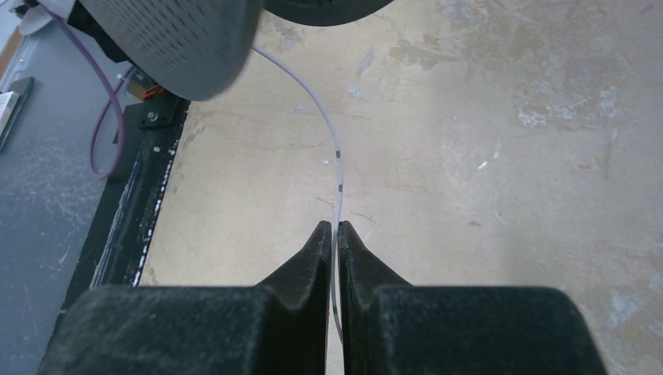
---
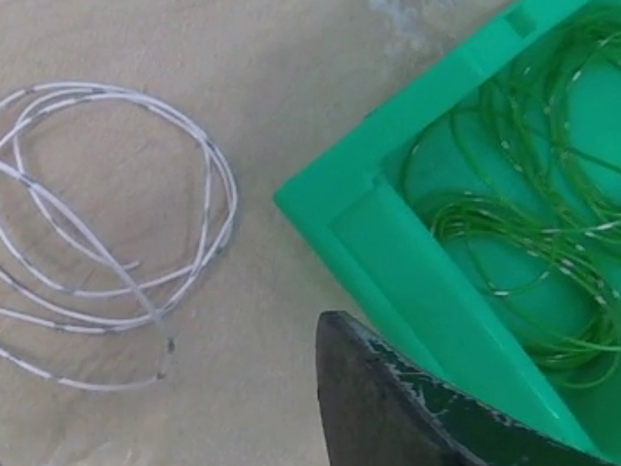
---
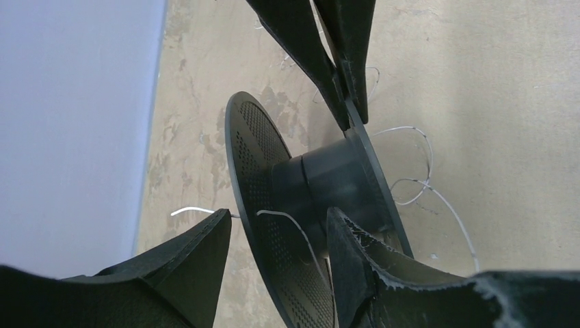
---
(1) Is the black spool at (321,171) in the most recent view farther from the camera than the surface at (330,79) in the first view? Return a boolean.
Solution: False
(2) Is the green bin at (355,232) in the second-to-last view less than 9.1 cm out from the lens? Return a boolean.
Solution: False
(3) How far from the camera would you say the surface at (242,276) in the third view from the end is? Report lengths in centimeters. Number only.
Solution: 34.8
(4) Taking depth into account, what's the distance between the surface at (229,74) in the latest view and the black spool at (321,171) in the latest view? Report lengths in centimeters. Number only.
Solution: 32.2
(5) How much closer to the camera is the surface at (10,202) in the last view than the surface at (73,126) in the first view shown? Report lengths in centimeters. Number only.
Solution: 15.4
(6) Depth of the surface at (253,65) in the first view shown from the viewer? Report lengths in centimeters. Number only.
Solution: 45.6
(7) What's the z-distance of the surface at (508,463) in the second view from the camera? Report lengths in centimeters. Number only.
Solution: 8.1
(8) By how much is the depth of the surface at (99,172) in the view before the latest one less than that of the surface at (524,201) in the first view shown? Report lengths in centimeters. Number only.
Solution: 4.9
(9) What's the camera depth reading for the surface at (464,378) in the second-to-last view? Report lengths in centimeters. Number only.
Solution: 21.6
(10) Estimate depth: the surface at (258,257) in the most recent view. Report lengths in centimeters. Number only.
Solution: 13.7
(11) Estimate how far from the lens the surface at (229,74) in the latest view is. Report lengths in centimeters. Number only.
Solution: 46.1
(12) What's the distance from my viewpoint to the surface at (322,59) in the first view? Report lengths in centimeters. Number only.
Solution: 41.1
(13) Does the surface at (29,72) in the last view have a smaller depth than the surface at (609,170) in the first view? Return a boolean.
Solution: False
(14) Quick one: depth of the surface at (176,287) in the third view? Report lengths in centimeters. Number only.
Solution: 7.6
